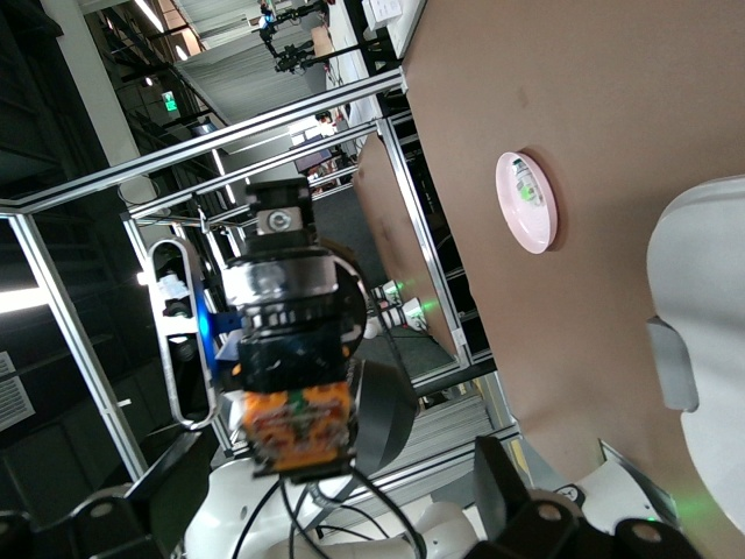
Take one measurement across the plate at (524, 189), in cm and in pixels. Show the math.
True size ≈ 17.7 cm
Opposite edges: (510, 152), (543, 251)
Apparent size = √((543 - 510)² + (251 - 152)²) = 104 px
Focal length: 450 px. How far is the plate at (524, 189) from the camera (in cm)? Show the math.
Depth = focal length × true size / apparent size = 450 × 17.7 / 104 = 76.6 cm
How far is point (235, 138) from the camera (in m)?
1.32
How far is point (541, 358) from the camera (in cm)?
101.2
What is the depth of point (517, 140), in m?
0.76
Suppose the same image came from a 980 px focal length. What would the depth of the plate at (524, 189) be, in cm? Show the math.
Depth = focal length × true size / apparent size = 980 × 17.7 / 104 = 166.8 cm
